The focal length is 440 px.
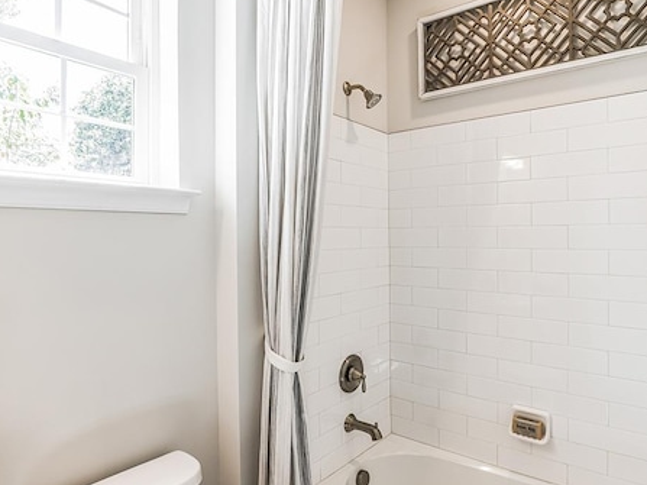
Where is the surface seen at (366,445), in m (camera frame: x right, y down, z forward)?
(0.21, 0.95, 2.05)

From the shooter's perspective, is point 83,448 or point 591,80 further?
point 591,80

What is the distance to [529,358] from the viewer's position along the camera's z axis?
175 cm

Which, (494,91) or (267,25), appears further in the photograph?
(494,91)

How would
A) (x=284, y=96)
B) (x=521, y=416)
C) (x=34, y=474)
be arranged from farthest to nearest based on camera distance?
(x=521, y=416) > (x=284, y=96) > (x=34, y=474)

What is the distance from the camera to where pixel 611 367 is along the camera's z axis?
5.09ft

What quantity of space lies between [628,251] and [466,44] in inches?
43.1

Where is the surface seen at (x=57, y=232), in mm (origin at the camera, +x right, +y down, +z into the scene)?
(-667, -26, 1187)

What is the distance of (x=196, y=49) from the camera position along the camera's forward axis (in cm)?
146

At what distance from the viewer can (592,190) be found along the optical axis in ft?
5.18

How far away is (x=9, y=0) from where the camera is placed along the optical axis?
120cm

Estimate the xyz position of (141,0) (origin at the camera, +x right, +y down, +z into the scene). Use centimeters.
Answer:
(-57, -77, 145)

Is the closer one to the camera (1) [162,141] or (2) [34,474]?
(2) [34,474]

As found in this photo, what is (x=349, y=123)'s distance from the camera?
194cm

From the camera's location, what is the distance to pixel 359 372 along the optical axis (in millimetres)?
1947

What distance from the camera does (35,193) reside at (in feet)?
3.73

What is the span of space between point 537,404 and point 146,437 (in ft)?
4.75

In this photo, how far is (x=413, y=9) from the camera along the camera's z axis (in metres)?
2.06

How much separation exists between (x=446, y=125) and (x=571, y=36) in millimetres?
593

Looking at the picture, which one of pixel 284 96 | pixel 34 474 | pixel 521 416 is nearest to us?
pixel 34 474

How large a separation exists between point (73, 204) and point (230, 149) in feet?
1.58

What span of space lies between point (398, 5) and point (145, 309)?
1.78 m

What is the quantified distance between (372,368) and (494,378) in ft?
1.83
